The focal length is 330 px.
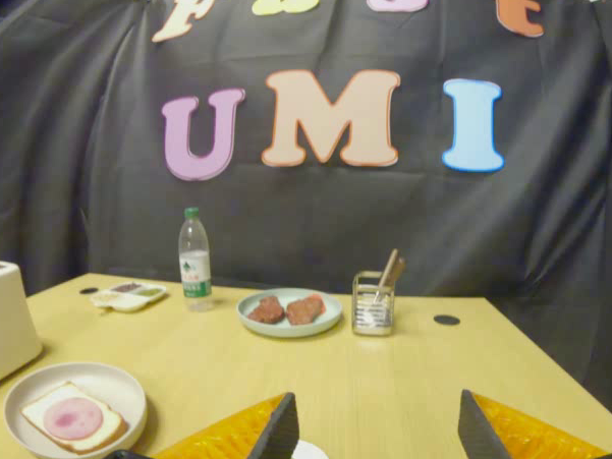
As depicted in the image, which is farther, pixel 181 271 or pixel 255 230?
pixel 255 230

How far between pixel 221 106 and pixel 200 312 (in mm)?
724

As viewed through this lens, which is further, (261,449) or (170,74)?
(170,74)

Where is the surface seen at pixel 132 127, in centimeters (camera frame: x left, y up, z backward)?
(66.9, 44.5, -107.6)

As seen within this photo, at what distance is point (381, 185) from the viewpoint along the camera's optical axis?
2.943 feet

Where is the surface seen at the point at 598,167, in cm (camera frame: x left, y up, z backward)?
(-80.9, 24.7, -67.3)

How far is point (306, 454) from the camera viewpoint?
26.1 cm

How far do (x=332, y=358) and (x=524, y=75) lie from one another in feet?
3.359

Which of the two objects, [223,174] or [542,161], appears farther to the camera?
[223,174]

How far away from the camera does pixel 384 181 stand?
0.893 m

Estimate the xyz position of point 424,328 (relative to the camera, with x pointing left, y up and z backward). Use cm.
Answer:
(-22.4, -21.8, -58.8)

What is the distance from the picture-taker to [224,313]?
2.261 feet

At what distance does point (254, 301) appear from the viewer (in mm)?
715

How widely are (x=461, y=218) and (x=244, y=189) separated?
0.636 m

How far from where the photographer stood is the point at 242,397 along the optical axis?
1.262 ft

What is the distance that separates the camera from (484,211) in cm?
80.3

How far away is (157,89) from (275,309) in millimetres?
1023

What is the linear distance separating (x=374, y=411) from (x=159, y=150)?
110.3 cm

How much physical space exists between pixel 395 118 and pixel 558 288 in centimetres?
73.6

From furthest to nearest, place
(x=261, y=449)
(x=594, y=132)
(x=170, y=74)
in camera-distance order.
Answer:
1. (x=170, y=74)
2. (x=594, y=132)
3. (x=261, y=449)

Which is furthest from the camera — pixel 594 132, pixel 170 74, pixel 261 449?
pixel 170 74

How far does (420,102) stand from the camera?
2.781 ft

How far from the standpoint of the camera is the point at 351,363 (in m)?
0.470
